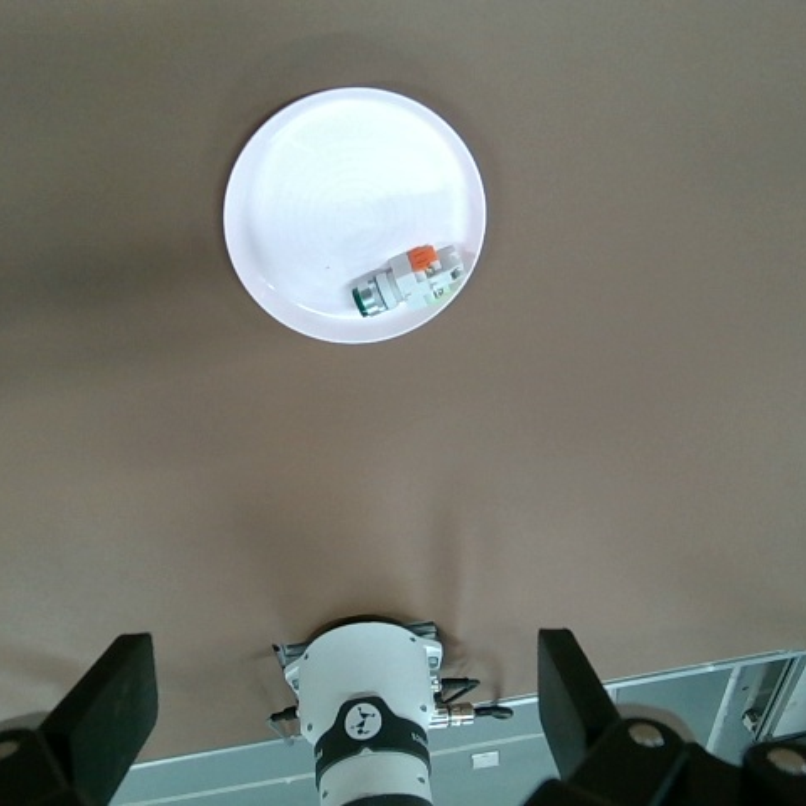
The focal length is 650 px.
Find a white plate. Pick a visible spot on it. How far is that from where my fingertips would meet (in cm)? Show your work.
Where the fingertips would meet: pixel (347, 642), depth ≈ 16.4 cm
White plate: pixel (355, 177), depth ≈ 45.1 cm
Ahead = object depth − fingertip depth = 45.1 − 16.4 = 28.7 cm
Right of the fingertips ≈ -1.3 cm
Down from the fingertips ≈ -21.9 cm
Distance = √(ahead² + right² + down²) = √(28.7² + (-1.3)² + (-21.9)²) = 36.1 cm
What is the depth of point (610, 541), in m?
0.709
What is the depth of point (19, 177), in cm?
42.9
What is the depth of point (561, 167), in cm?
46.7
